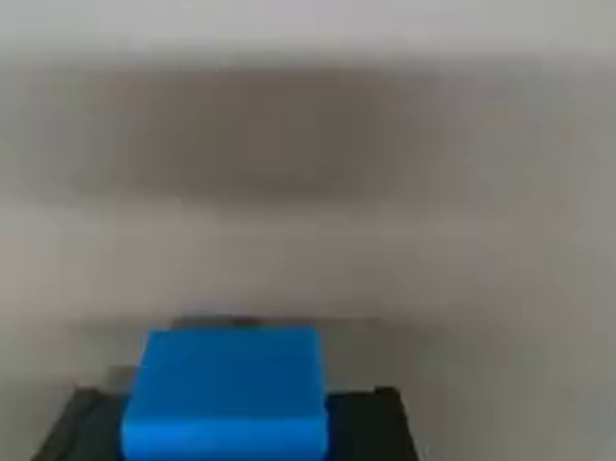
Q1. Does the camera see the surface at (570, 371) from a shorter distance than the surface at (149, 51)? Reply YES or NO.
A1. NO.

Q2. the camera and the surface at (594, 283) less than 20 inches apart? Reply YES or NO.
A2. YES.

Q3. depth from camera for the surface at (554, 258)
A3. 6.9 inches.

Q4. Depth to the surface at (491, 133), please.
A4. 6.5 inches.

